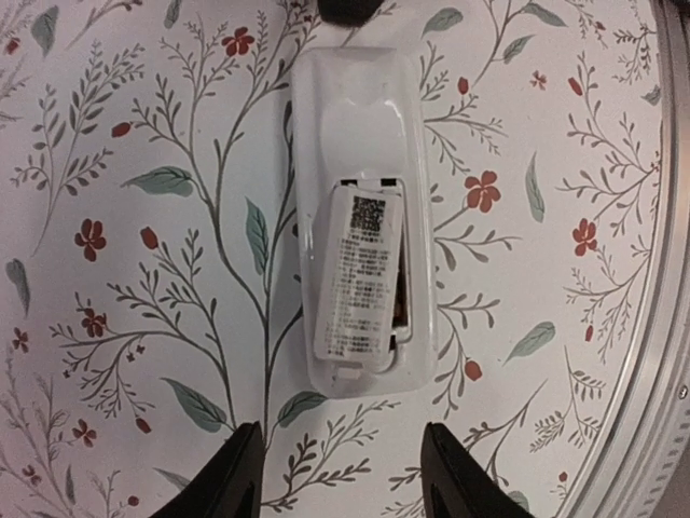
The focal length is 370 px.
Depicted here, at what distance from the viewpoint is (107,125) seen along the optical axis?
0.428 ft

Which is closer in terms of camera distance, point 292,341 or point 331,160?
point 331,160

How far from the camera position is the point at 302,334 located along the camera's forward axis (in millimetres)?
141

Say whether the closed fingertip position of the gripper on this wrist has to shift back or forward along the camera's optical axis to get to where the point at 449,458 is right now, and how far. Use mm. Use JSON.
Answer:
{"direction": "back", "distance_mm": 20}

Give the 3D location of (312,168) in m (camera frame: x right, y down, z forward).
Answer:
(-0.010, -0.029, 0.122)

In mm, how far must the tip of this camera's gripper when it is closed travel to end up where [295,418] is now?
55

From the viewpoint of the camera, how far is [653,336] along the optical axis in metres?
0.163

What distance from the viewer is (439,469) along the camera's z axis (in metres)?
0.075

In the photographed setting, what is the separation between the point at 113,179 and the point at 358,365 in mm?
122

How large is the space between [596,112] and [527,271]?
3.89 inches

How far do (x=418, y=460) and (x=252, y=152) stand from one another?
0.152m

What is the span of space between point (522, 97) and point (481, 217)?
6.4 centimetres

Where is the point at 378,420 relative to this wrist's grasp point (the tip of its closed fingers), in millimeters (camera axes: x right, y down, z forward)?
(15, 19, 53)

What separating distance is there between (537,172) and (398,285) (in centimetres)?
8.9

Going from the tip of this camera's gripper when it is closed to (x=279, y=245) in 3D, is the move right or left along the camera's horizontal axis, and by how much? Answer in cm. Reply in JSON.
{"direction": "left", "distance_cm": 2.4}

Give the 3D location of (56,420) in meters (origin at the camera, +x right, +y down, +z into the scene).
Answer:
(-0.140, 0.082, 0.130)

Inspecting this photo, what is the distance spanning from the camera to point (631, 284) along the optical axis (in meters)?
0.159

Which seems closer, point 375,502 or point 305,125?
point 305,125

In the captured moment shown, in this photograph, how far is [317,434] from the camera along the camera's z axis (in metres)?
0.143

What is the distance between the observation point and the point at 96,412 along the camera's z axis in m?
0.132

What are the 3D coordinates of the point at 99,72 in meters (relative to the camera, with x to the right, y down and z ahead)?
(-0.110, -0.082, 0.129)

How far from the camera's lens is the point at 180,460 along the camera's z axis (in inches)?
5.39

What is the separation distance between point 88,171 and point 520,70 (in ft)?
0.667

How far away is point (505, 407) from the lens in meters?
0.152
